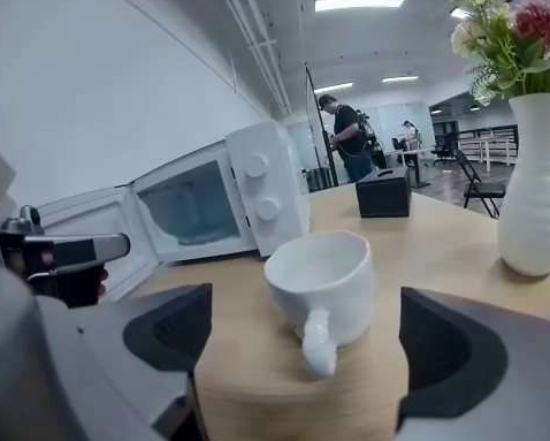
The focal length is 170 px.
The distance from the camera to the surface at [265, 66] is 237.1 cm.
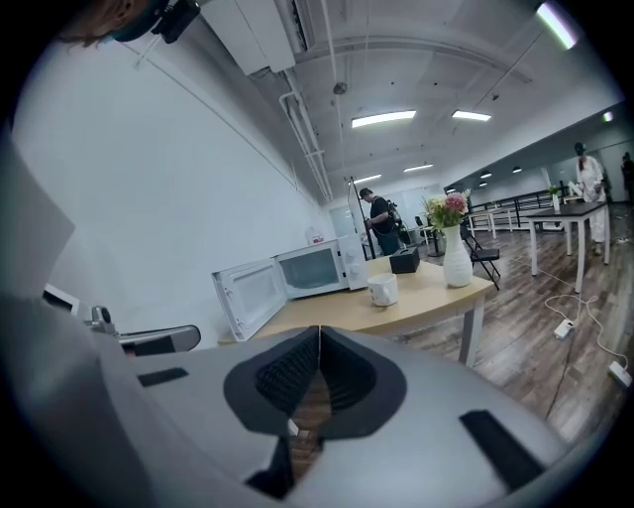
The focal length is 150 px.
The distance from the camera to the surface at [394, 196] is 469.2 cm.
